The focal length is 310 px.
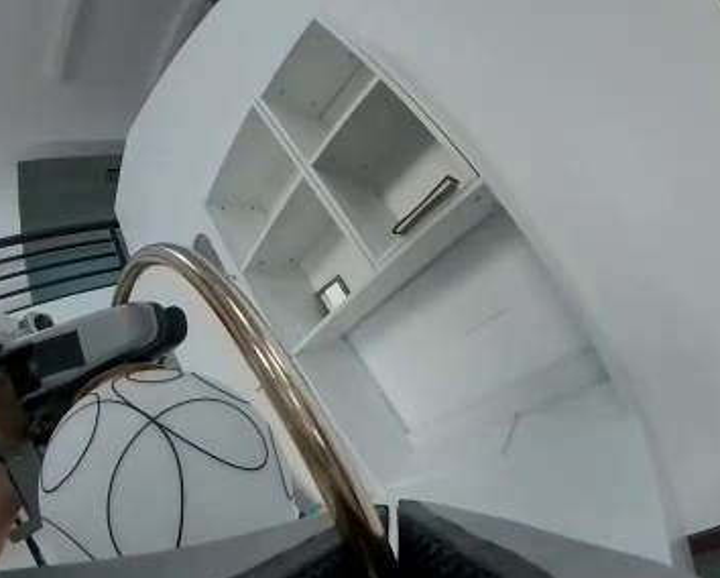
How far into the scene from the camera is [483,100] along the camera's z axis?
72.2cm

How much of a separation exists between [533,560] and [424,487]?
2.505ft

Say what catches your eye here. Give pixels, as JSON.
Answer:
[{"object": "arched stem", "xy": [283, 406]}, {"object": "shade", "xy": [165, 469]}]

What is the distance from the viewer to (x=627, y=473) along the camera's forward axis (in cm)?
29.2

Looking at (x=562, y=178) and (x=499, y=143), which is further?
(x=499, y=143)

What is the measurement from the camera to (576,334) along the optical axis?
0.646 m

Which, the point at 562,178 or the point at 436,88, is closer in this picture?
the point at 562,178

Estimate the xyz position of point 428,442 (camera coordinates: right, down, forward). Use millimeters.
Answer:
(228, 522, 942)

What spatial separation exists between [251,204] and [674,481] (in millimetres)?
1698

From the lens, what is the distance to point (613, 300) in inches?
23.24

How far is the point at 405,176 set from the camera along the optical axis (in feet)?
2.855

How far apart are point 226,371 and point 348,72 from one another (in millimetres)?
1608

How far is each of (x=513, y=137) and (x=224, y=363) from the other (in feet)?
5.787

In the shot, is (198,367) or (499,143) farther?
(198,367)

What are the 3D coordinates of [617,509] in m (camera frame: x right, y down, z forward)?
(0.328, 0.271, 0.245)

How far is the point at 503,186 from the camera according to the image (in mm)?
506

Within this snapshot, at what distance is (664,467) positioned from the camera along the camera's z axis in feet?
1.634

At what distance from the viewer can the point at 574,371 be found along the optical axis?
65.1 centimetres
